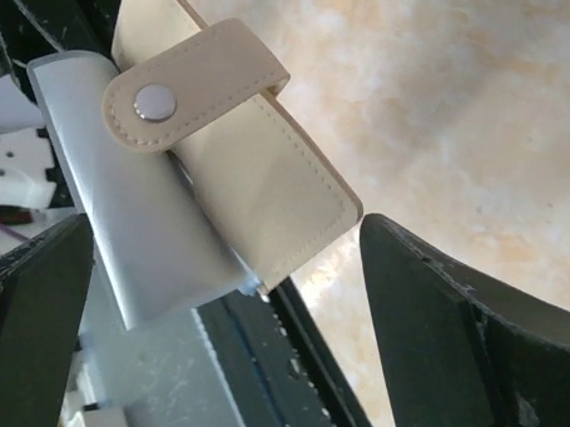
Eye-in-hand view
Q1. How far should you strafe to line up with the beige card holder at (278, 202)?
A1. 1.5 centimeters to the right.

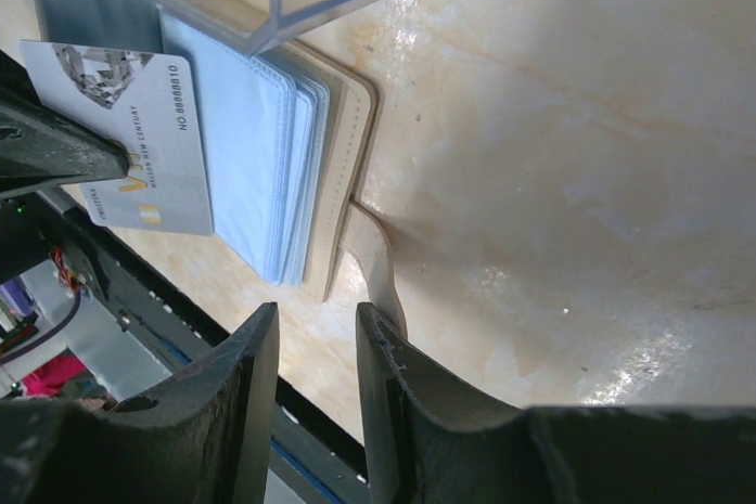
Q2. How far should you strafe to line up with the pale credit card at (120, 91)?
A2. 6.7 centimeters to the left.

